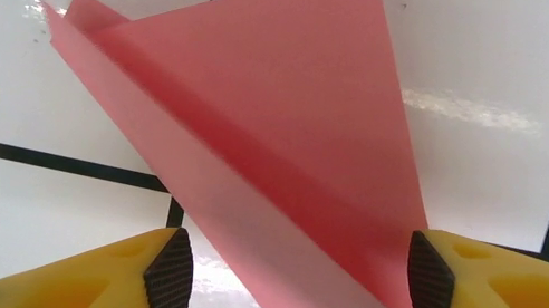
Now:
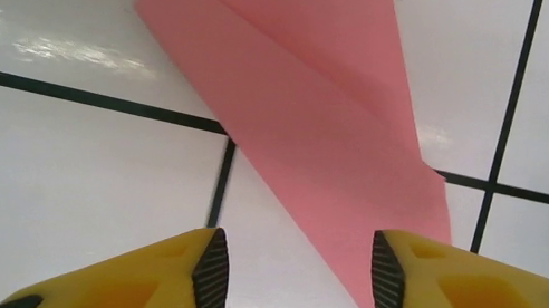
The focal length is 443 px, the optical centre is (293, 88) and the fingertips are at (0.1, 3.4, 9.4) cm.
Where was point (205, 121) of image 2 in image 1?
[142, 175]
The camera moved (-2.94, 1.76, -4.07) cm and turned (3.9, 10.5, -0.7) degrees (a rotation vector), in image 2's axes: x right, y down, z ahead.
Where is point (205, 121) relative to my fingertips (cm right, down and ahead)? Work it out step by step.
In image 1: (142, 175)
Lens distortion: small
Without the rotation = (142, 175) rotated by (-3.9, -10.5, 0.7) degrees = (39, 213)
Shift in x = 39 - 205 = -166 px
Pixels from centre = 39 - 293 = -254 px
Depth = (focal length · move right - pixels from centre · move ahead) / shift = (443 · (-2.94) - (-254) · (-4.07)) / (-166) = (-1302.42 - 1033.78) / (-166) = -2336.2 / (-166) = 14.1 cm
Right of the camera = (x - centre x) · depth / focal length = (205 - 293) · 14.1 / 443 = -2.8 cm
Down from the camera = (y - centre y) · depth / focal length = (121 - 88) · 14.1 / 443 = 1.1 cm
From the fingertips = (right, down, depth) - fingertips = (-2.8, 1.1, 14.1) - (0.1, 3.4, 9.4) = (-2.9, -2.3, 4.7) cm
Between the fingers? no
